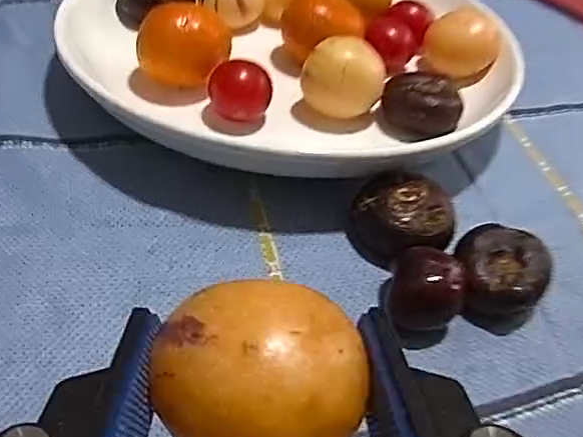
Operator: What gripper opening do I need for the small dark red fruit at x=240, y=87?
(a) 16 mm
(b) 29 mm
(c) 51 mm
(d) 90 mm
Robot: b
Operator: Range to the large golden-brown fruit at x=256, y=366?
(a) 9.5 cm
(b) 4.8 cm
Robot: a
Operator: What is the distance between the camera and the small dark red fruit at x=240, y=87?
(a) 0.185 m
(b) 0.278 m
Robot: b
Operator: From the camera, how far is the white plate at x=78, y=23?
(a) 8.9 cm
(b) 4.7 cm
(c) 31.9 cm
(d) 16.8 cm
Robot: c
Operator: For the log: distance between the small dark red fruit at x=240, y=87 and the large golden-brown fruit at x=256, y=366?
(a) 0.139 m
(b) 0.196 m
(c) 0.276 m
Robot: b
